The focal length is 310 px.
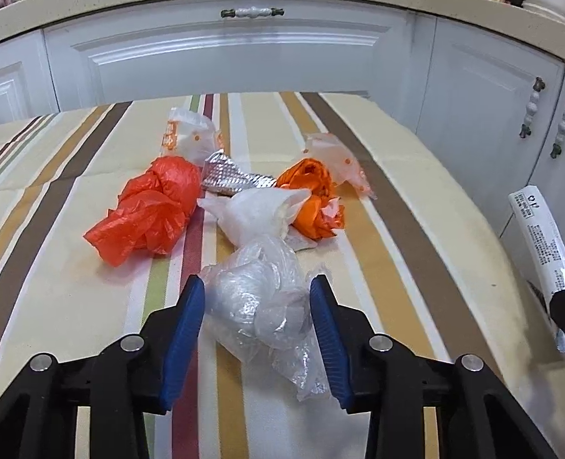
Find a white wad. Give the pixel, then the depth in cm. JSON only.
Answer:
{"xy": [258, 214], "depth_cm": 16.7}

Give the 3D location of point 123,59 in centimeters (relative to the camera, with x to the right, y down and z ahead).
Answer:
(-28.4, -30.3, 45.3)

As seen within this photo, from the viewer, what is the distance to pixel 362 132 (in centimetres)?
34.1

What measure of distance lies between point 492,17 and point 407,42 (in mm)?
266

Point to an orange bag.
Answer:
(313, 202)

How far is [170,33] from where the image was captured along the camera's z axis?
1.495 feet

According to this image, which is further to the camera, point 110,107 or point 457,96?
point 457,96

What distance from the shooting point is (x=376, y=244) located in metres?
0.207

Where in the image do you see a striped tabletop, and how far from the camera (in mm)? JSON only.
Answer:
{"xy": [3, 234], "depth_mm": 188}

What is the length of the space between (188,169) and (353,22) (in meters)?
0.577

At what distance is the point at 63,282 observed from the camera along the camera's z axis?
0.165 meters

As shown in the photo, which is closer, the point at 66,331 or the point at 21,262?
the point at 66,331

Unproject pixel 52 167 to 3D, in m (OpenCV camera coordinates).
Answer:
(-0.247, -0.064, 0.268)

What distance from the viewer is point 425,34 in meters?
0.592

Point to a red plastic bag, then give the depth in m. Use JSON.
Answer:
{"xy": [146, 214], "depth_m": 0.162}

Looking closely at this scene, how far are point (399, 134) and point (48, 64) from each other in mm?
594

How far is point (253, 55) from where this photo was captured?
0.541 metres

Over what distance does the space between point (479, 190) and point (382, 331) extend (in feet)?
1.956

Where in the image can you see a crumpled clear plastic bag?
(258, 301)

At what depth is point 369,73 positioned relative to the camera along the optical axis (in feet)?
2.157

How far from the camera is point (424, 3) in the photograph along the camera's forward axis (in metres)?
0.530

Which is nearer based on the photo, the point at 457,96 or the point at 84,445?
the point at 84,445
